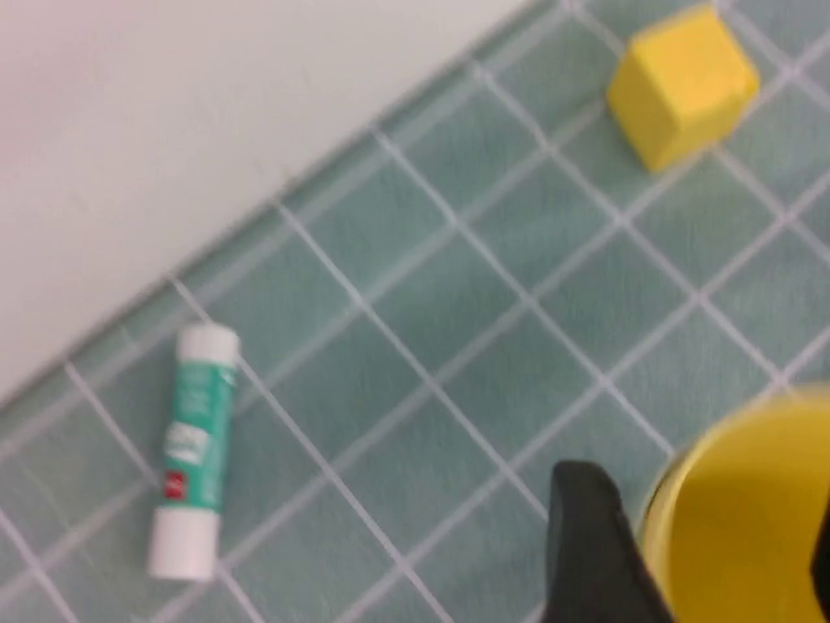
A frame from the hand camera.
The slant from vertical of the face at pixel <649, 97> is 3°.
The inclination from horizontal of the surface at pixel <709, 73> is 4°.
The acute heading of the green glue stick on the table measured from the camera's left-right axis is 88°.
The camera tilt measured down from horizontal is 72°.
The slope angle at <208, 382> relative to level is 30°.
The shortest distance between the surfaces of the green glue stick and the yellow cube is 171 mm.
